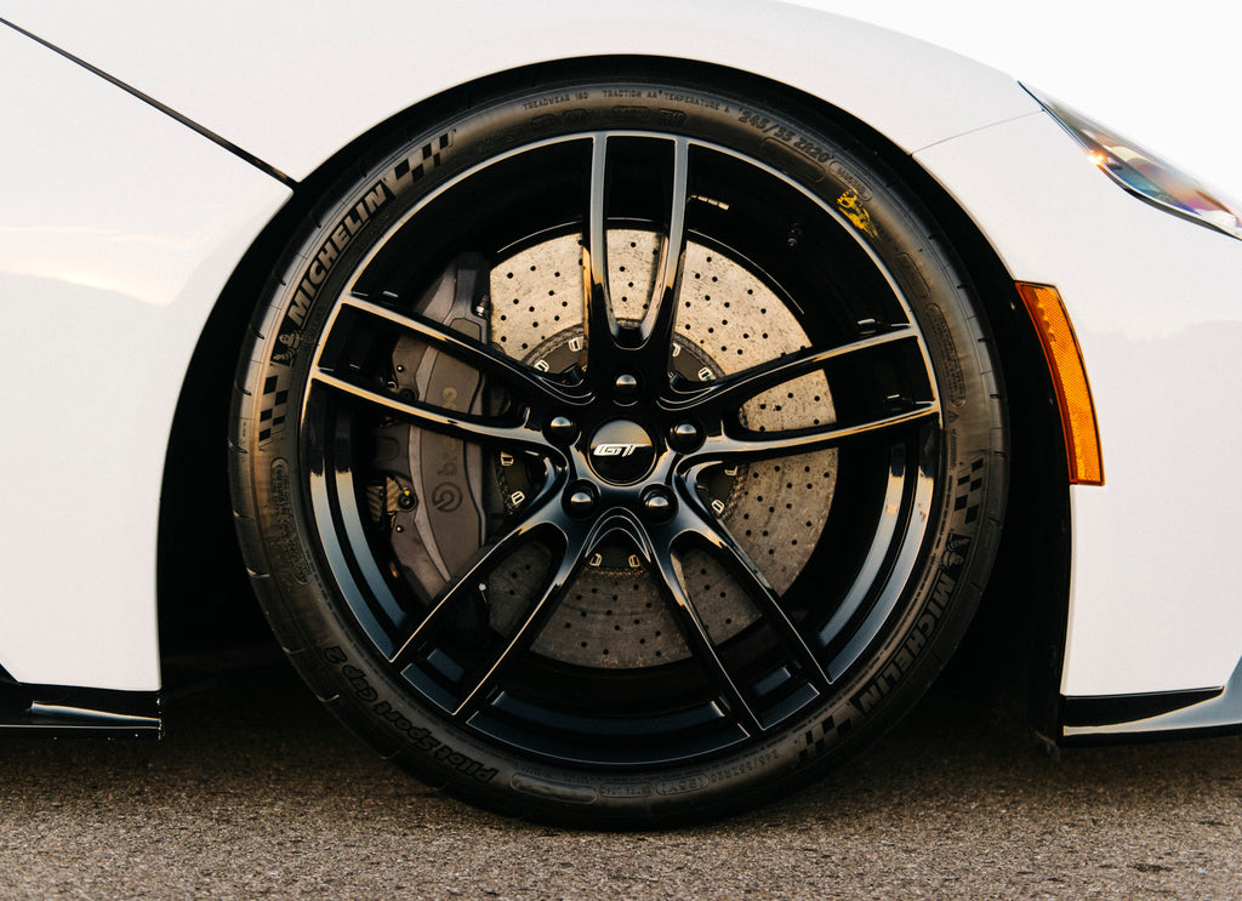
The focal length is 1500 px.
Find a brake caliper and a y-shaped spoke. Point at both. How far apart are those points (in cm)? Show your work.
Brake caliper: at (427, 455), depth ≈ 136.4 cm
Y-shaped spoke: at (466, 352), depth ≈ 129.7 cm
Difference across the image ≈ 9.9 cm
Depth difference = 136.4 - 129.7 = 6.7 cm
Distance = √(difference across the image² + depth difference²) = √(9.9² + 6.7²) = 12.0 cm
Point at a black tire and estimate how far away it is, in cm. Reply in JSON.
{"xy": [616, 451], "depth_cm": 130.6}
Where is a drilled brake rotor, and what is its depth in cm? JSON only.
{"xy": [738, 496], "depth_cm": 140.3}
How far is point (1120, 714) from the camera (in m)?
1.315
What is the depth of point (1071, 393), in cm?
128.1
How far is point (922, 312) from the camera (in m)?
1.304
